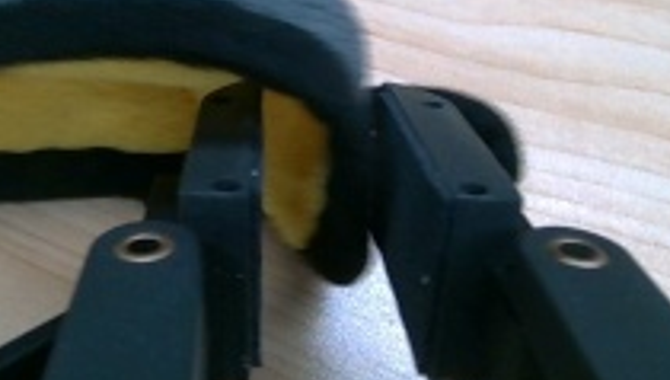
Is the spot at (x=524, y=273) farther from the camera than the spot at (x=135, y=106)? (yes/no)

no

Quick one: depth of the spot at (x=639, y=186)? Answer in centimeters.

16.4 cm

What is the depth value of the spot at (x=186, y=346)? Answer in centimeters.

5.7 cm

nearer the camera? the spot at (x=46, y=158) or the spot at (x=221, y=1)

the spot at (x=221, y=1)

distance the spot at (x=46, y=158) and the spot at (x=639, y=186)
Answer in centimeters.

12.8 cm

